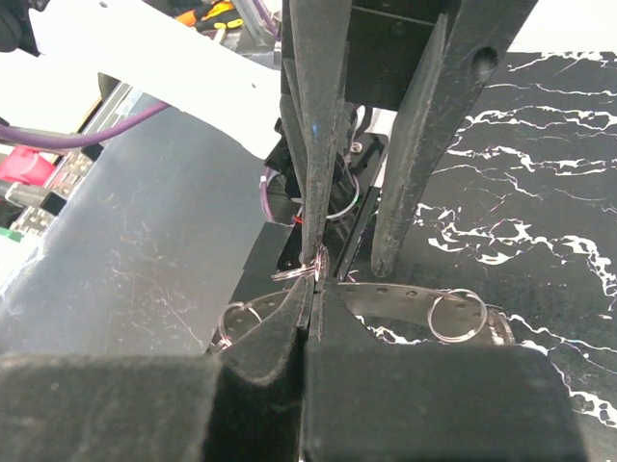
* **the surface at (84,168) depth value:** 71.6 centimeters
* **the surface at (100,28) depth value:** 31.6 centimeters
* **the surface at (333,120) depth value:** 13.2 centimeters
* **the surface at (128,185) depth value:** 65.1 centimeters
* **the surface at (72,199) depth value:** 69.0 centimeters
* **the surface at (307,108) depth value:** 13.0 centimeters
